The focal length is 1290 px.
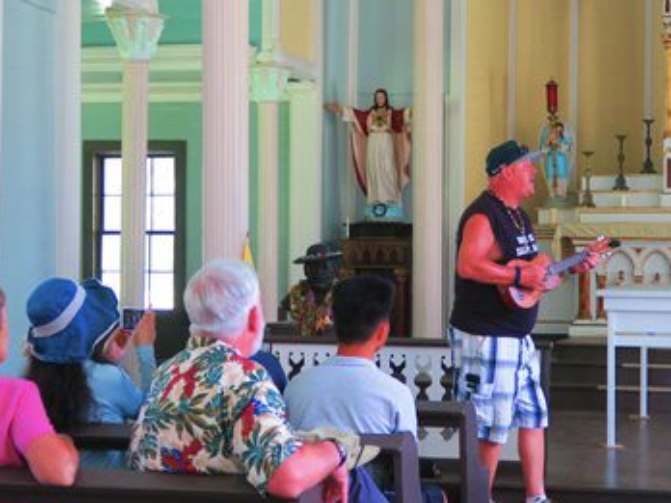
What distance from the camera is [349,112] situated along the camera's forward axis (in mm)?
12645

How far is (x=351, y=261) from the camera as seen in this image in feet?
41.0

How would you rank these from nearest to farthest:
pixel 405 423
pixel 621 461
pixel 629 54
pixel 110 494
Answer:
1. pixel 110 494
2. pixel 405 423
3. pixel 621 461
4. pixel 629 54

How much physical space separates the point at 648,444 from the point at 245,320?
17.2 ft

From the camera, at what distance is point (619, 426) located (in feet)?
28.5

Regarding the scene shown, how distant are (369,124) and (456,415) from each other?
841 centimetres

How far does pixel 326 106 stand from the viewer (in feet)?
41.3

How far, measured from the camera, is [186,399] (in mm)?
2937

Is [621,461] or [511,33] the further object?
[511,33]

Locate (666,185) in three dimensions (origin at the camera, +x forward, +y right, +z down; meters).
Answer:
(12.12, 3.15, -0.62)

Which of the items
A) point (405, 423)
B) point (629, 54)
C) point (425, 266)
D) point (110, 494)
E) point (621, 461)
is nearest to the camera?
point (110, 494)

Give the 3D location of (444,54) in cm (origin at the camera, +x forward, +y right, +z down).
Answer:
(1282, 108, -196)

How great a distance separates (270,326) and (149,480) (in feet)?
18.2

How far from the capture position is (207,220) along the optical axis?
7.47m

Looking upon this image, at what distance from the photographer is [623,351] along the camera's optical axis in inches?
409

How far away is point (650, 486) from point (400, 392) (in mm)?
2850

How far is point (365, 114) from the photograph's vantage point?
12.7 metres

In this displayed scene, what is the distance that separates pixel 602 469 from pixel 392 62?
6.98 m

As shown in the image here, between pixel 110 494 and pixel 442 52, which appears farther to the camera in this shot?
pixel 442 52

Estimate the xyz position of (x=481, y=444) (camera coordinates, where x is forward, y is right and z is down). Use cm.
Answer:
(525, 59, 78)

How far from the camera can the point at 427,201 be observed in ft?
38.6

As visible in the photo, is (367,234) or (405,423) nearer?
(405,423)

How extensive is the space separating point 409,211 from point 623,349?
309 cm
